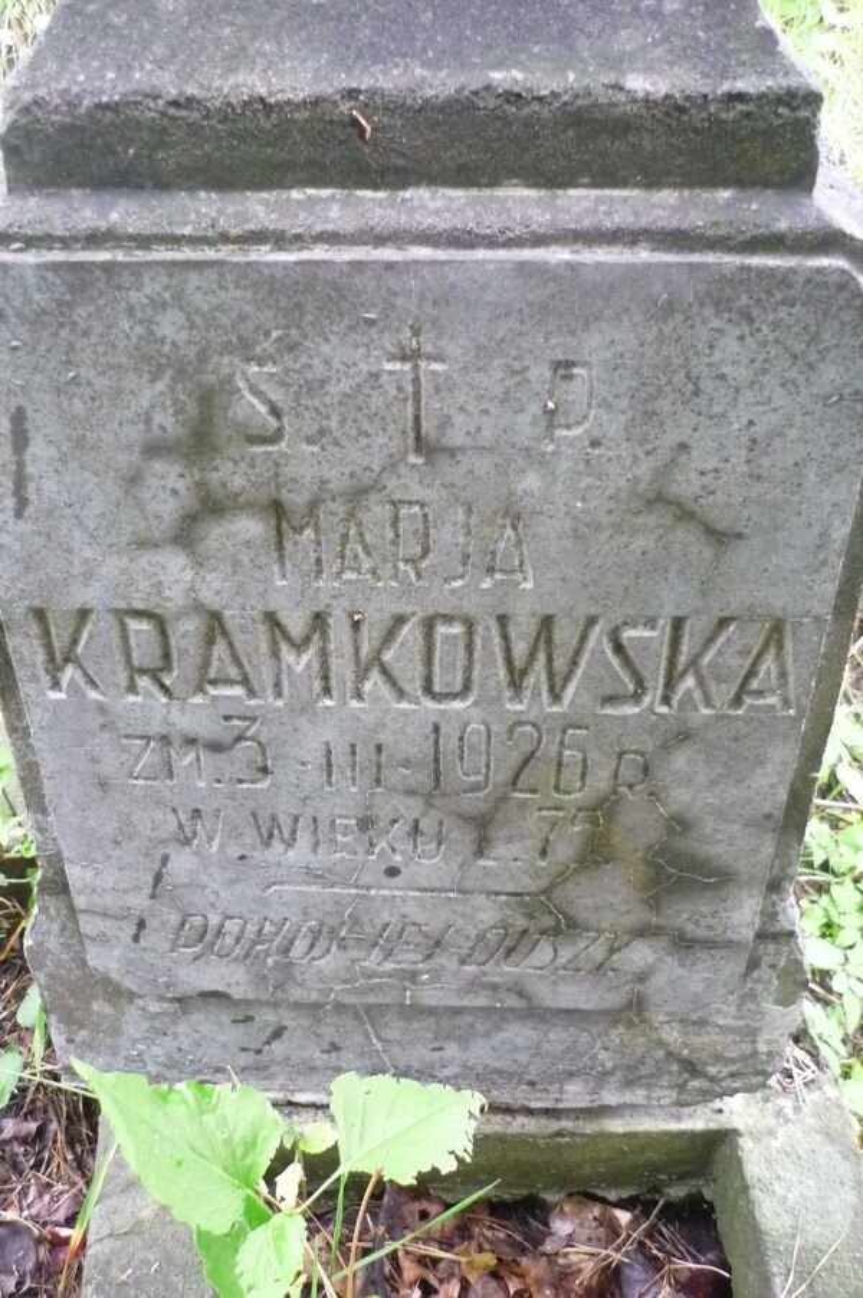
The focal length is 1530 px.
What's the length of the vector from the broad green leaf near (190, 1142) to the carved inscription near (416, 660), in m? Roughly is fine.
Answer: I get 0.26 meters.
Which of these is closer to the viewer: the engraved cross near (416, 390) or the point at (130, 758)?
Answer: The engraved cross near (416, 390) sits closer.
Is the point at (367, 949) nearer to the camera than the broad green leaf near (190, 1142), or the other way round?
Answer: I'd say the broad green leaf near (190, 1142).
How far is the point at (299, 542) away from the engraved cross near (416, 390), in m? Roughly is fine.
Answer: Estimated: 0.10 meters.
Along the viewing direction, how far away is the carved inscription near (416, 660), in m? Roughly is fine.
Answer: Estimated at 0.79 meters.
What's the depth of the point at (299, 542) in this frame, in m? Roughly is fine.
Answer: I'd estimate 0.75 meters.
